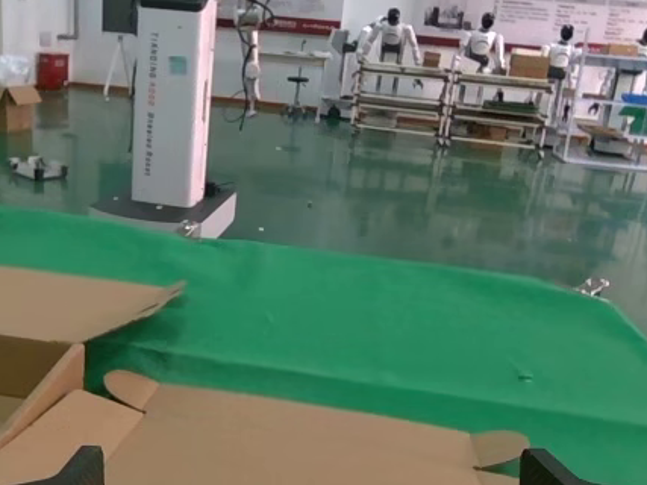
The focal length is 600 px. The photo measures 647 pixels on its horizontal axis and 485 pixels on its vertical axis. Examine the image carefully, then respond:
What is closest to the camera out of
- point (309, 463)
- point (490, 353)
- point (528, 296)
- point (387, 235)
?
point (309, 463)

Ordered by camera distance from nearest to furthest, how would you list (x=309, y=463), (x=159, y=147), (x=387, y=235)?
(x=309, y=463) < (x=159, y=147) < (x=387, y=235)

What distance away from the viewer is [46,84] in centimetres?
648.6

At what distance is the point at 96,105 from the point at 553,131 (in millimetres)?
4878

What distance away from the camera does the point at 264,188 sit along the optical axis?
417.1cm

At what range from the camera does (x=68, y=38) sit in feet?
22.146

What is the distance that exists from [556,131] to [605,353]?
6.110m

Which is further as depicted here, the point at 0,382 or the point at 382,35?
the point at 382,35

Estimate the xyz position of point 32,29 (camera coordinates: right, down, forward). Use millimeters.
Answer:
(-3252, -2383, 6245)

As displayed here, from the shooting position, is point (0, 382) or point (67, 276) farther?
point (67, 276)

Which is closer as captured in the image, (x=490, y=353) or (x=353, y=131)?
(x=490, y=353)

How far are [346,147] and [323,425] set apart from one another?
531.3 cm

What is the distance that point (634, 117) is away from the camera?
19.461 ft

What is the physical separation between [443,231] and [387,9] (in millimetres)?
3673

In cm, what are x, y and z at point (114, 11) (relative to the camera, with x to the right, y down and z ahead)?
(-218.6, -242.0, 592.4)

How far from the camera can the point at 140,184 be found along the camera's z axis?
2582mm

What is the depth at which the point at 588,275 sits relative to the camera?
331.8 centimetres

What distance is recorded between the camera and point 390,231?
364.4 centimetres

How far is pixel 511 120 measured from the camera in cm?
618.6

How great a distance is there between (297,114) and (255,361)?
6468 mm

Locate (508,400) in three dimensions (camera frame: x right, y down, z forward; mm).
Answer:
(157, 136, 532)

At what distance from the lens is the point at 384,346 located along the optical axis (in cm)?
59.2

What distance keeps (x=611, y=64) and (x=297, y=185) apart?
11.997 ft
